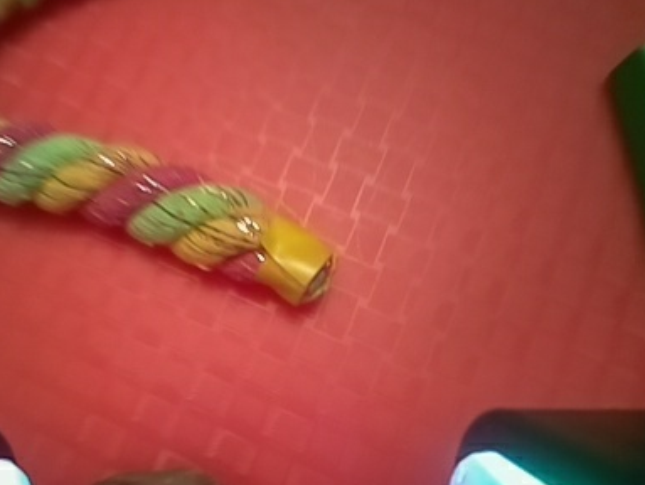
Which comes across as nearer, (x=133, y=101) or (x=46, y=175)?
(x=46, y=175)

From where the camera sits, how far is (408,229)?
0.122 metres

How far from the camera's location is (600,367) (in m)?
0.118

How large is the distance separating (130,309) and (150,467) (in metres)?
0.033

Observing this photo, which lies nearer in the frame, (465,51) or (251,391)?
(251,391)

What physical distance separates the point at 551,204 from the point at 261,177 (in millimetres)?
62

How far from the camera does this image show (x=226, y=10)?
0.134 m

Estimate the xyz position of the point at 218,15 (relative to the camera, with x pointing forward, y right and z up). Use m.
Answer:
(0.133, -0.025, 0.055)

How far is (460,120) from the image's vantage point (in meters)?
0.130

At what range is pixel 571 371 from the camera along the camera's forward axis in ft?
0.385

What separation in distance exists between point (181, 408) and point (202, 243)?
0.113ft

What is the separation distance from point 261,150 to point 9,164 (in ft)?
0.176

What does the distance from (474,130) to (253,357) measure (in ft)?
0.229

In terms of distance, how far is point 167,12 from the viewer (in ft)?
0.434

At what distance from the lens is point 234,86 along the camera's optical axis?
128 millimetres

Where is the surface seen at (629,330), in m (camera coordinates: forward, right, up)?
(0.120, 0.063, -0.018)

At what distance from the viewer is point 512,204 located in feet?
0.413

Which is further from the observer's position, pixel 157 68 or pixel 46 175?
pixel 157 68

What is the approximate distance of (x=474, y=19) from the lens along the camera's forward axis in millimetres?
138

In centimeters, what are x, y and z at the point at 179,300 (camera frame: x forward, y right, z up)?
(11.4, -3.0, -1.2)
